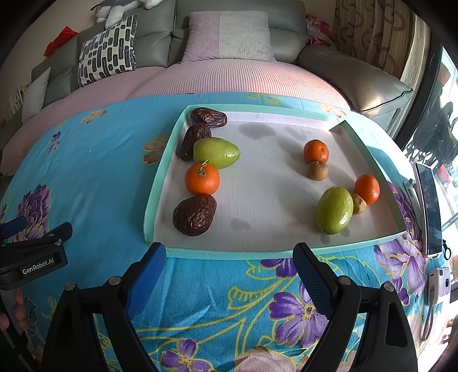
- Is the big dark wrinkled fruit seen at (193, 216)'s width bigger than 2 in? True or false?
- False
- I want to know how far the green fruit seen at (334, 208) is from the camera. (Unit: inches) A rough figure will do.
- 6 in
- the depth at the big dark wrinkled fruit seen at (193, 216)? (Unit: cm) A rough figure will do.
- 14 cm
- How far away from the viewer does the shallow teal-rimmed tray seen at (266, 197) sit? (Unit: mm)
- 189 mm
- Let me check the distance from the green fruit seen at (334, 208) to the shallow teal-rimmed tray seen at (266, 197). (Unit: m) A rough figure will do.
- 0.08 m
